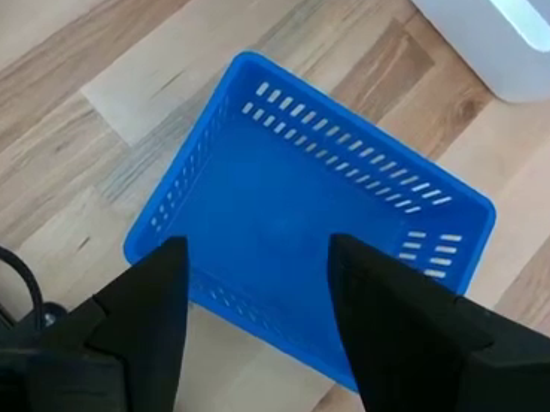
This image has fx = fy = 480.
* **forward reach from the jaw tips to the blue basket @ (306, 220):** 159 millimeters
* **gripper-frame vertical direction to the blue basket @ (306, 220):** down
